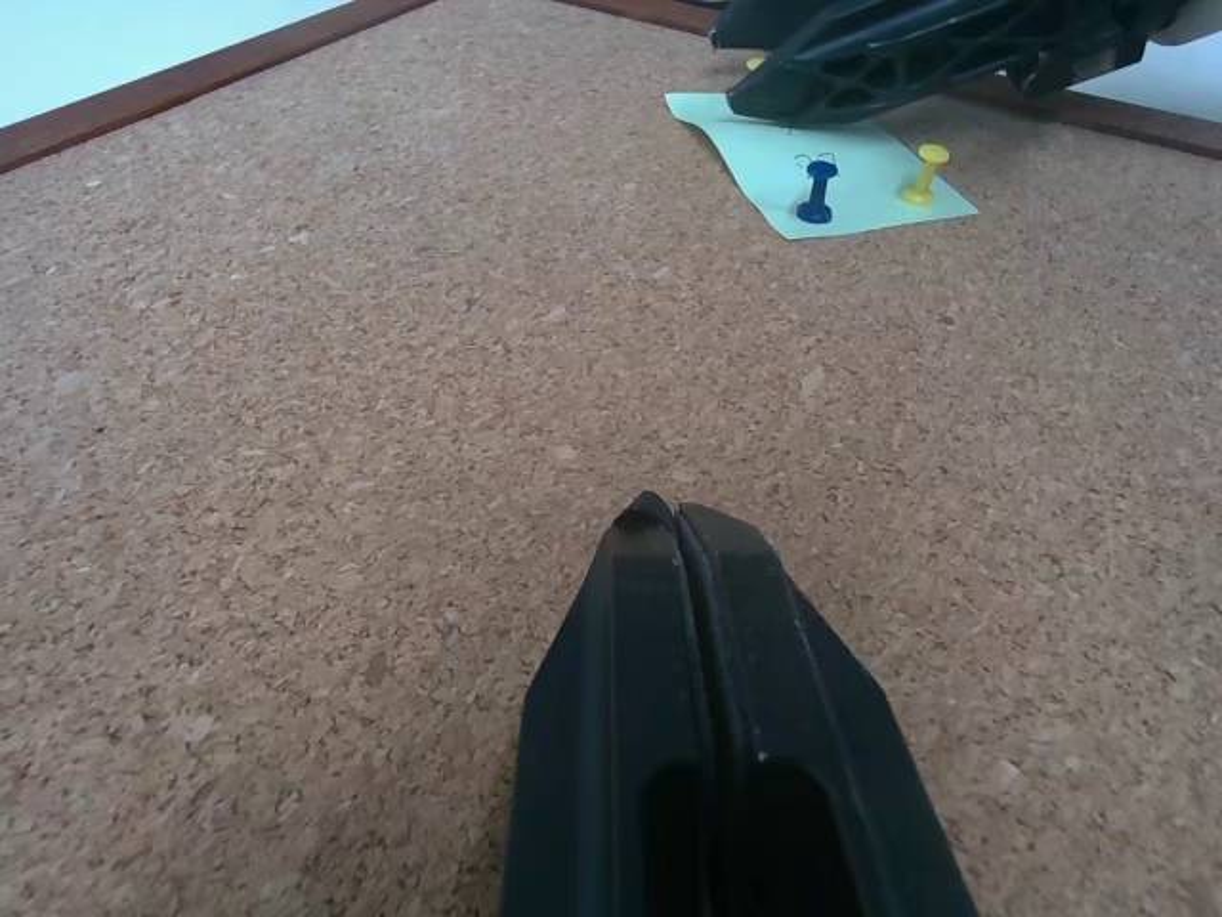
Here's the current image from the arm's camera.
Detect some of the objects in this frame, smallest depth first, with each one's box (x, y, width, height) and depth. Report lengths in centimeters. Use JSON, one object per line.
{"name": "cork board", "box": [0, 0, 1222, 917], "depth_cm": 13.0}
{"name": "blue push pin", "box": [796, 159, 42, 65], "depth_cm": 16.9}
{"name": "yellow push pin", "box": [901, 143, 48, 63], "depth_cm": 17.1}
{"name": "light green paper note", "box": [666, 94, 312, 147], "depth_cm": 18.5}

